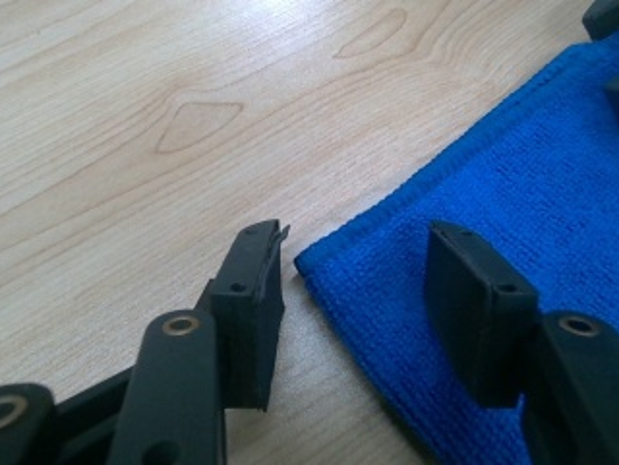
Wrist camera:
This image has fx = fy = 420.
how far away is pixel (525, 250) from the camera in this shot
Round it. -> The depth is 10 cm.
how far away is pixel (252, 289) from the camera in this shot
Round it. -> The depth is 7 cm.
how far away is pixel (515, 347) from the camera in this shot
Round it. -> The depth is 7 cm.
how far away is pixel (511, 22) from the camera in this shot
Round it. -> The depth is 16 cm.
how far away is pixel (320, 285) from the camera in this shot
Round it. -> The depth is 9 cm.
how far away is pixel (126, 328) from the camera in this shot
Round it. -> The depth is 11 cm.
